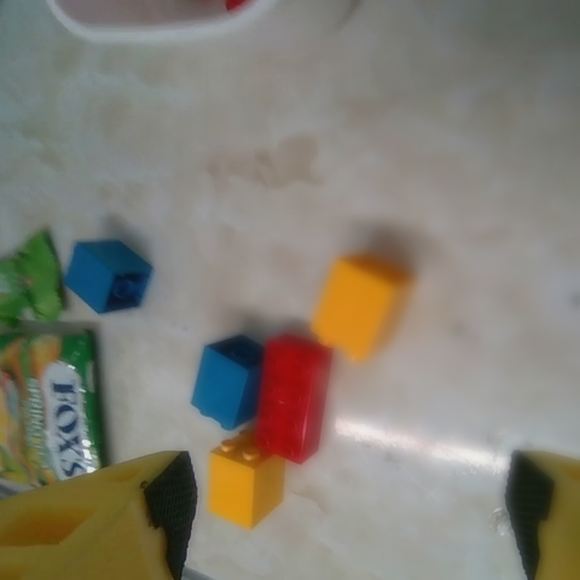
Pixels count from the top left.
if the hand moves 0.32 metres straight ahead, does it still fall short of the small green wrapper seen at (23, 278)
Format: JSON {"result": false}
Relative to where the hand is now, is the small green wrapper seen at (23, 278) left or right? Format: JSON {"result": "left"}
